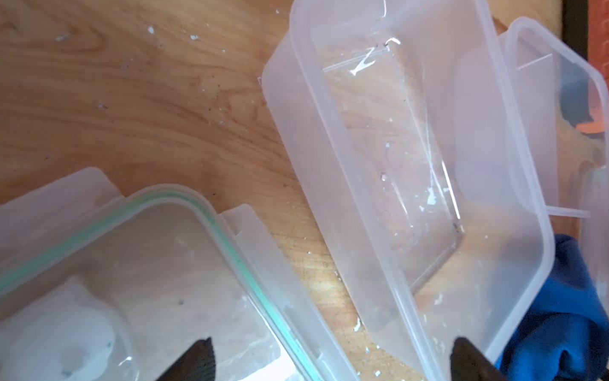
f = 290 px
Roughly how far is the spot at (142,254) from the spot at (58,318) in the actual scene? About 3.4 centimetres
For the log: distance between the spot at (578,38) and the spot at (170,116)? About 48.5 centimetres
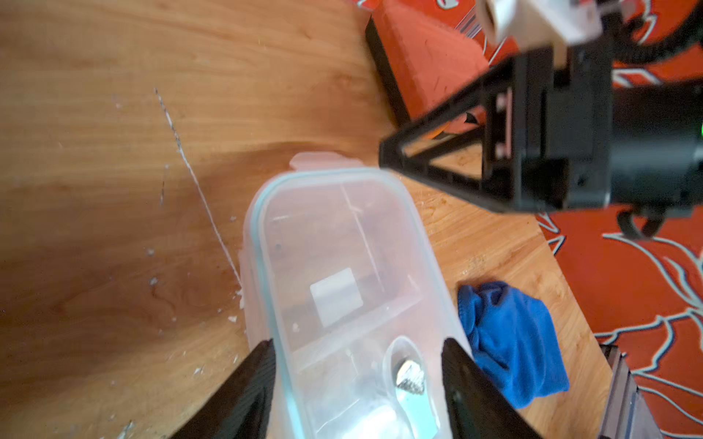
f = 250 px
Roughly how far is the spot at (355,80) from the spot at (354,29) in the actual scene? About 10.4 centimetres
For the log: distance between the spot at (238,149) and the spot at (180,416)? About 18.0 centimetres
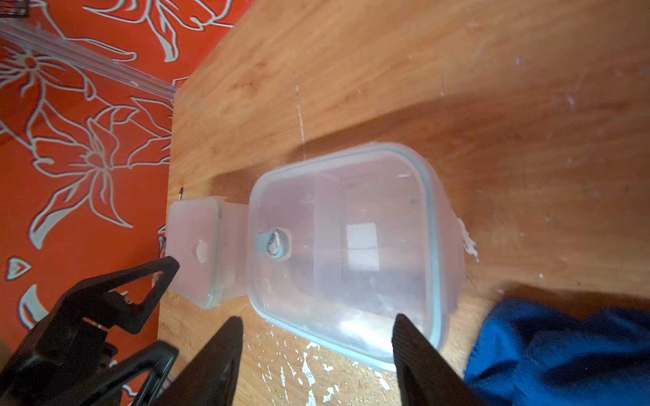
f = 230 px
Roughly how far is the spot at (507,253) from the spot at (396,78) in the actual scene? About 17.3 centimetres
For the log: distance between the spot at (532,190) and the spot at (169,272)? About 31.5 centimetres
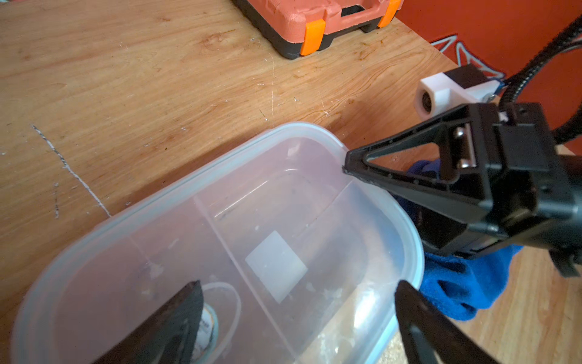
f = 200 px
Roughly how far is the spot at (500,136) from the spot at (230,121) in the actual scene? About 22.7 centimetres
For the log: distance between the spot at (327,213) and the spot at (149,73)? About 25.2 centimetres
